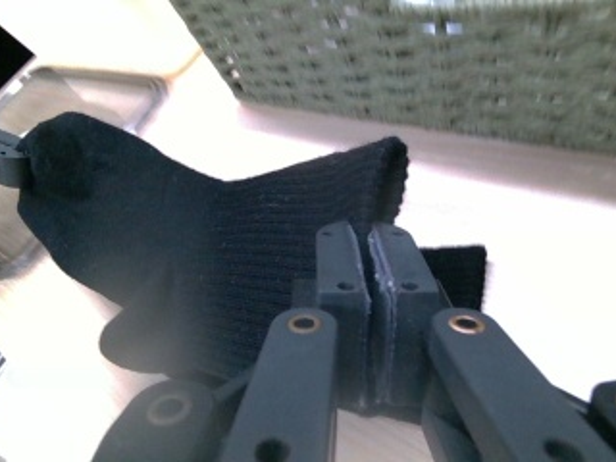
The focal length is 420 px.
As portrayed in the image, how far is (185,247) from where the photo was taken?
0.644 feet

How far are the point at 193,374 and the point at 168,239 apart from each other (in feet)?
0.229

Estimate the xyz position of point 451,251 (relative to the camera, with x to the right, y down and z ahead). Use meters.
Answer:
(0.061, 0.009, 0.175)

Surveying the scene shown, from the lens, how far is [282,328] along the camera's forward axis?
0.222 feet

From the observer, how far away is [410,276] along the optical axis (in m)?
0.080

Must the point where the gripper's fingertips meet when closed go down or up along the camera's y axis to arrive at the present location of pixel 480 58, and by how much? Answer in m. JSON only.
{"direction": "up", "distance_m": 0.078}

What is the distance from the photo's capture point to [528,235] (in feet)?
0.568

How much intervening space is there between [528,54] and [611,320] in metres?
0.104

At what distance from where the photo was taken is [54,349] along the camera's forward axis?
10.13 inches

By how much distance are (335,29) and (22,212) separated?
21.2cm

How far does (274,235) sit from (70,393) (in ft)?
0.537

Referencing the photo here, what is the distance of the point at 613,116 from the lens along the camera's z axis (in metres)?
0.159

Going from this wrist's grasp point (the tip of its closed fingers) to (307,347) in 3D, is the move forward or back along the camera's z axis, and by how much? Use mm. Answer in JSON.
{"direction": "back", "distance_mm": 49}

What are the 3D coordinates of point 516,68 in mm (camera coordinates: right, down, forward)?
(85, -66, 165)

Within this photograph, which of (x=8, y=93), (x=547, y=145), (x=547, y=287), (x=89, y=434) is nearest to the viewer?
(x=547, y=287)

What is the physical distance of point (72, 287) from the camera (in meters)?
0.280

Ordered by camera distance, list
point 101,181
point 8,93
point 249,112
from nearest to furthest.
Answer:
point 101,181
point 249,112
point 8,93

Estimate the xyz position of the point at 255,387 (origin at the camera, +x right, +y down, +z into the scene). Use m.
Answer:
(-0.007, 0.021, 0.056)

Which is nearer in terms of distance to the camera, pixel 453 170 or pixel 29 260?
pixel 453 170

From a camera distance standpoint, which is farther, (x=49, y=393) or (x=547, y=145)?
(x=49, y=393)

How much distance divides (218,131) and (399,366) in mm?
259

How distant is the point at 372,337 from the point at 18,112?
542 millimetres

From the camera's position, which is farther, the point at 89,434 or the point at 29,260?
the point at 29,260

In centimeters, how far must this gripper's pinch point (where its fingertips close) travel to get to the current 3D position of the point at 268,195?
7.6

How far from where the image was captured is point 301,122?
271 mm

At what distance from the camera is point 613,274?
0.153 m

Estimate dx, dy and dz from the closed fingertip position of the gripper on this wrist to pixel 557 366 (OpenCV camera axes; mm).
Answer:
(76, 42, 34)
